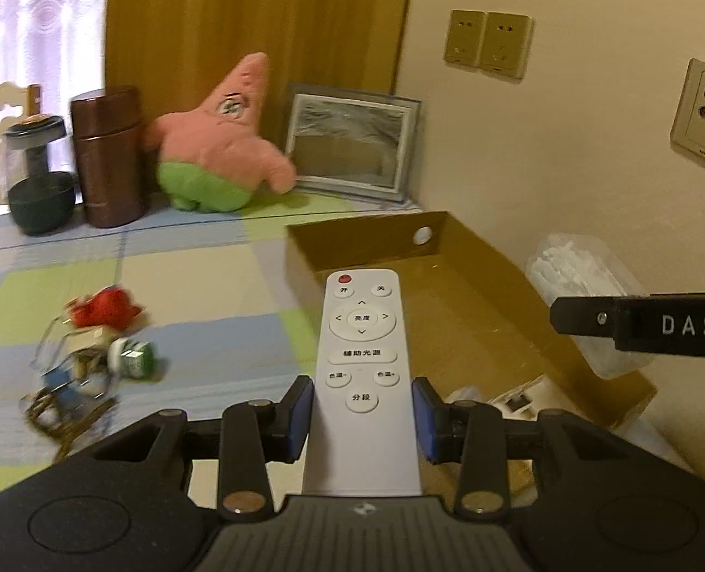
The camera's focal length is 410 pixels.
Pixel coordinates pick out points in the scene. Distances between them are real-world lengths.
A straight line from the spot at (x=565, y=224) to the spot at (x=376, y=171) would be 32.5 cm long.
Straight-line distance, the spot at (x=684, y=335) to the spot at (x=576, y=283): 9.4 cm.
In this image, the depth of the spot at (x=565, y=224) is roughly 40.9 cm.
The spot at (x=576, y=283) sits 19.1 cm from the camera.
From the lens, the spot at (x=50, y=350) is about 31.4 cm away.
